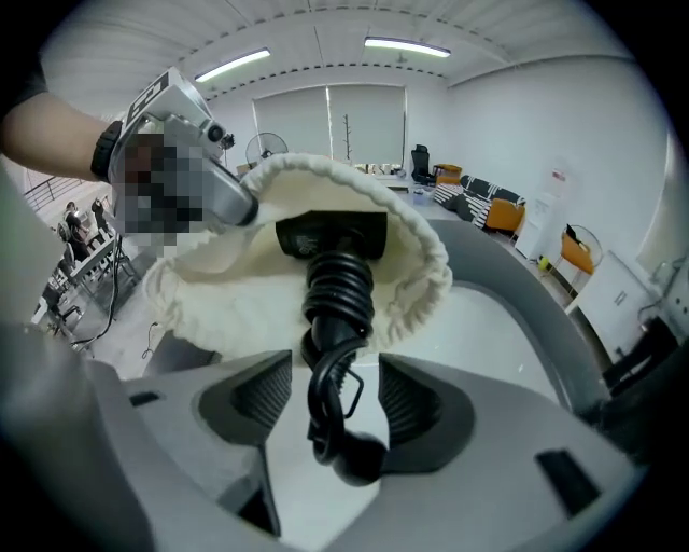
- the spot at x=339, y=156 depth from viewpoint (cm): 336.9
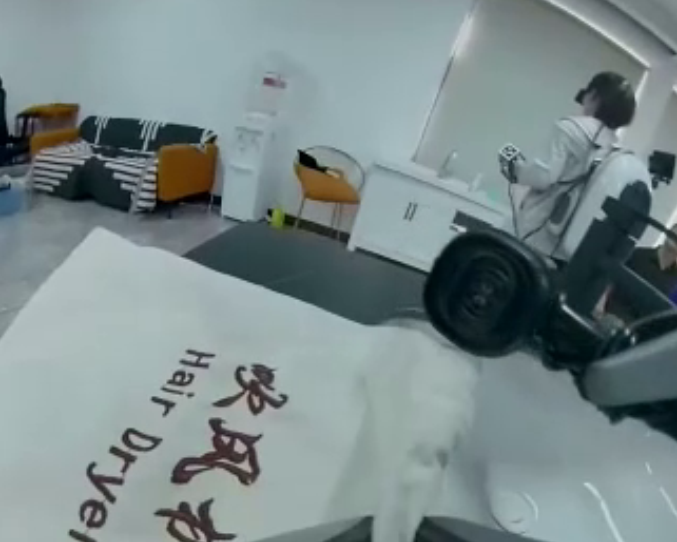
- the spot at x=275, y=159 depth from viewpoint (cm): 278.2
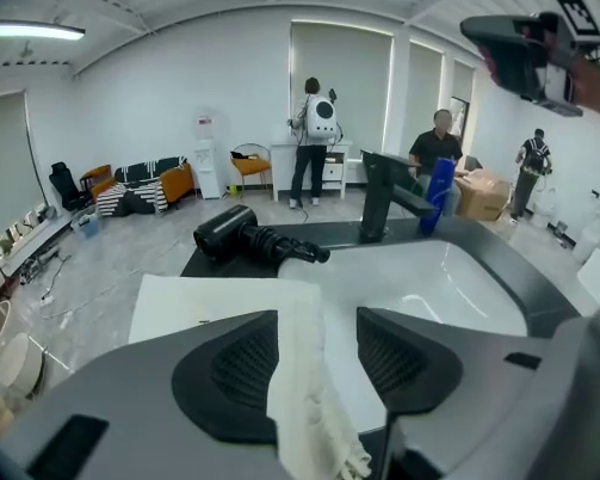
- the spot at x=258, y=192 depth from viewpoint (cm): 270.2
